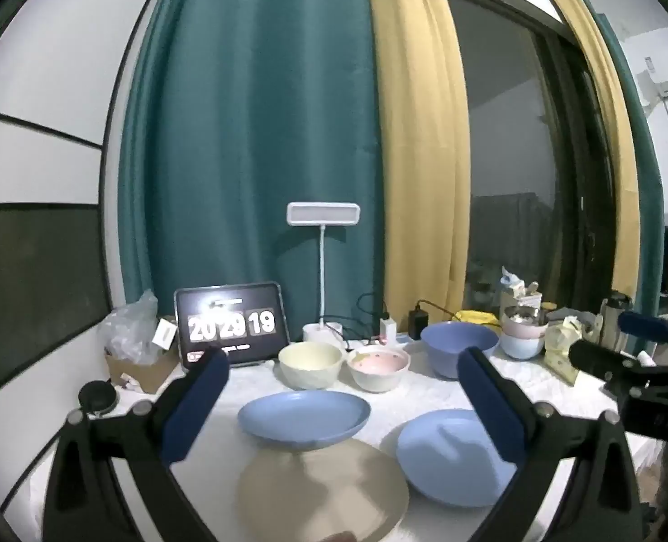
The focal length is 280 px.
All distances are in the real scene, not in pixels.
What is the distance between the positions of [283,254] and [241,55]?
539 millimetres

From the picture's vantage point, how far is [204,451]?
11.94 inches

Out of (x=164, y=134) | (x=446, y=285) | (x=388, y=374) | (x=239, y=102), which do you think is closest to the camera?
(x=388, y=374)

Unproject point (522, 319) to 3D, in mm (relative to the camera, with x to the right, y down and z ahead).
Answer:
(446, 116, 541)

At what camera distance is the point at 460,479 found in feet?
0.805

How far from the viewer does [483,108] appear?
0.969 m

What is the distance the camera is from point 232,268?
0.646 m

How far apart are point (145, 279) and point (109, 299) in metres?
0.118

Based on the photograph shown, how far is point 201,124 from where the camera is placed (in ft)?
1.771

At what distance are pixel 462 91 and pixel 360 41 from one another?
0.989 ft

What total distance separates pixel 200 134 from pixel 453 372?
0.753 metres

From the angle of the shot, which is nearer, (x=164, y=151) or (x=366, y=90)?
(x=164, y=151)

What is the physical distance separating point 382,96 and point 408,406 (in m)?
0.678

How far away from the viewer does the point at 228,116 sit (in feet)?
1.845

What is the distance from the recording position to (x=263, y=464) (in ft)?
0.912

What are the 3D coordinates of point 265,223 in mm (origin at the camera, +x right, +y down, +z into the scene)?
(-163, -114, 642)

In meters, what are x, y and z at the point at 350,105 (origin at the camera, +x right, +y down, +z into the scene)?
(0.039, -0.411, 0.601)

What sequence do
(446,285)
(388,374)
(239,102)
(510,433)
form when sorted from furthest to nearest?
1. (446,285)
2. (239,102)
3. (388,374)
4. (510,433)

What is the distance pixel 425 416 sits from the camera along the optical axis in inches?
13.84

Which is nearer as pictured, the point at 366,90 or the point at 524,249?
the point at 366,90

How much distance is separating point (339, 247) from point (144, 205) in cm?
49.4

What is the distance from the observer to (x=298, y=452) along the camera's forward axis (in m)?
0.316
